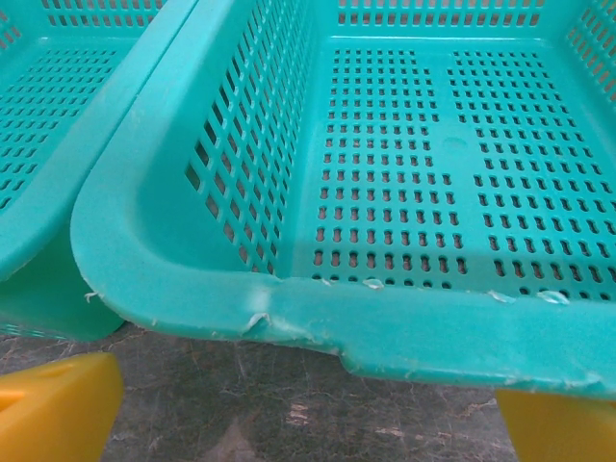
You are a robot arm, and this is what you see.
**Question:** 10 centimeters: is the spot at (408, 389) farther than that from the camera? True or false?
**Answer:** True

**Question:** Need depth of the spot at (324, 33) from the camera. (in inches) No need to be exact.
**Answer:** I'd say 13 inches.

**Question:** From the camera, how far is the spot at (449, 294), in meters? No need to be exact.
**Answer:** 0.07 meters, roughly.

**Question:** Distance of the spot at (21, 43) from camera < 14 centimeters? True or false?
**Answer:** False

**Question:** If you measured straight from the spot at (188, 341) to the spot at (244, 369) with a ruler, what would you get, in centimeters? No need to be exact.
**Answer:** I'd say 3 centimeters.

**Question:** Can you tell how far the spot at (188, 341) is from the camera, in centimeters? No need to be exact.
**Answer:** The camera is 17 centimeters from the spot at (188, 341).

